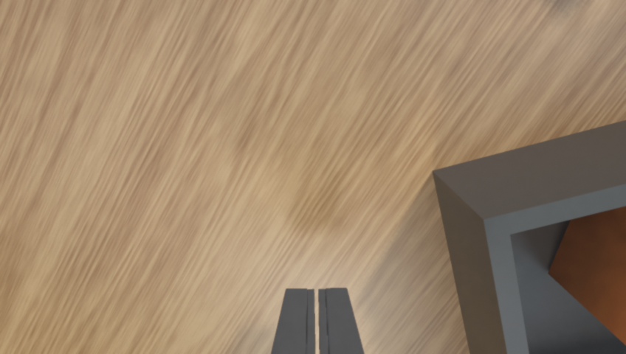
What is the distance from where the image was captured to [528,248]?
0.153 meters

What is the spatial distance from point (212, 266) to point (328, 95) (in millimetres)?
76

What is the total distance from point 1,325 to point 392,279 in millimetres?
152

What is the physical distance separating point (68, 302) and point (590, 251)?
186mm

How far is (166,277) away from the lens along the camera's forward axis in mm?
159

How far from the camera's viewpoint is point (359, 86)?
0.140 meters

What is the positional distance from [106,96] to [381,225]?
10.4cm

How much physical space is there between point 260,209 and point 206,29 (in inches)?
2.49

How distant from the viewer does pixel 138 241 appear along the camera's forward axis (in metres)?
0.155

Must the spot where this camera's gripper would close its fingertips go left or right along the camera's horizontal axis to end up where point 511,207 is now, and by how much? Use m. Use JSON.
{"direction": "right", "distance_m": 0.048}

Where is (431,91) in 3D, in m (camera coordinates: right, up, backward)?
(0.039, 0.029, -0.140)

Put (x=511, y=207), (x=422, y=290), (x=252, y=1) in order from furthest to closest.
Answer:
(x=422, y=290) > (x=252, y=1) > (x=511, y=207)

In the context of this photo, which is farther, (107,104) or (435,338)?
(435,338)

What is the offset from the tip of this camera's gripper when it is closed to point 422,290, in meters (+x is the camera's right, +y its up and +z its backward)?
(0.040, -0.001, -0.033)

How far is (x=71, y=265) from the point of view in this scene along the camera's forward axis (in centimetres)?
15.8

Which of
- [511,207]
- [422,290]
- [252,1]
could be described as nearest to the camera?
[511,207]

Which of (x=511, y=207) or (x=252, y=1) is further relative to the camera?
(x=252, y=1)

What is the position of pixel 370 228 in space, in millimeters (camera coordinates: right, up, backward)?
(21, -19, -154)

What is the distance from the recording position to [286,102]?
0.141 m

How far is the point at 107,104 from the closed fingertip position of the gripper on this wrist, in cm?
9.8

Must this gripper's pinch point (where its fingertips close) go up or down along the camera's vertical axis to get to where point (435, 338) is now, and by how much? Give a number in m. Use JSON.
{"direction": "down", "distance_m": 0.021}

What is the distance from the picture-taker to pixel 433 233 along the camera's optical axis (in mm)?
154

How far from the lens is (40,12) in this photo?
133mm

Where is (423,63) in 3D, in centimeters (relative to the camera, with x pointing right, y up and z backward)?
(3.6, 3.7, -13.8)

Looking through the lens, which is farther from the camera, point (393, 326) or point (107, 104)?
point (393, 326)

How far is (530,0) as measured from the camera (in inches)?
5.23

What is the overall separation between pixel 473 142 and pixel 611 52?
0.051m
